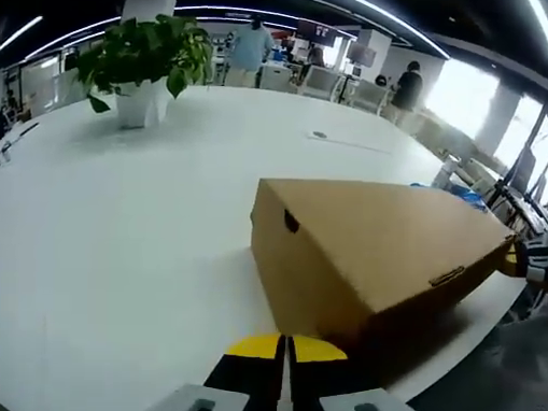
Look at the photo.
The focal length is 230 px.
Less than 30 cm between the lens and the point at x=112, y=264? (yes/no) Yes.
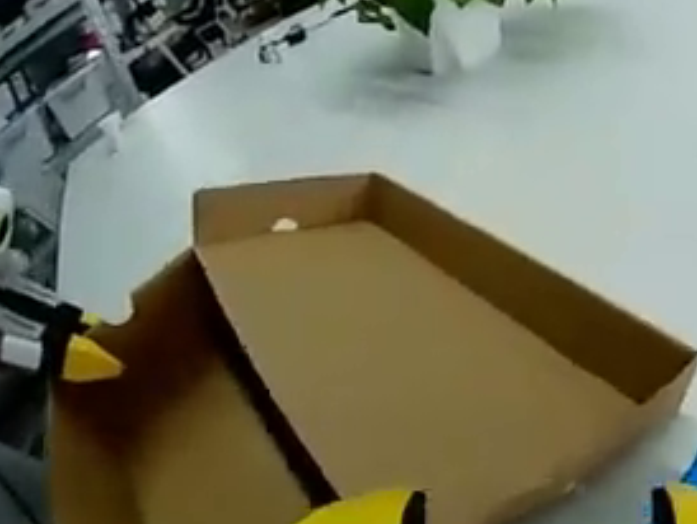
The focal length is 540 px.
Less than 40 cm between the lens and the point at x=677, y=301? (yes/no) Yes.
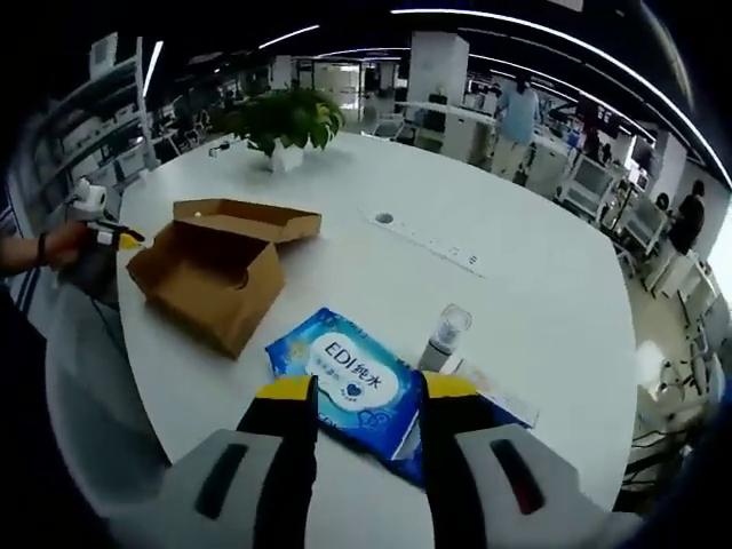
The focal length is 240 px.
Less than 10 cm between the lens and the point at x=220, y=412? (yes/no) No.
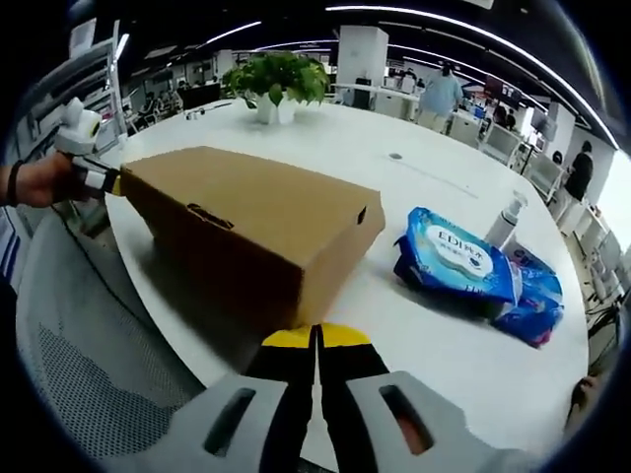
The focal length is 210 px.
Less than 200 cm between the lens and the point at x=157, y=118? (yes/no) No.
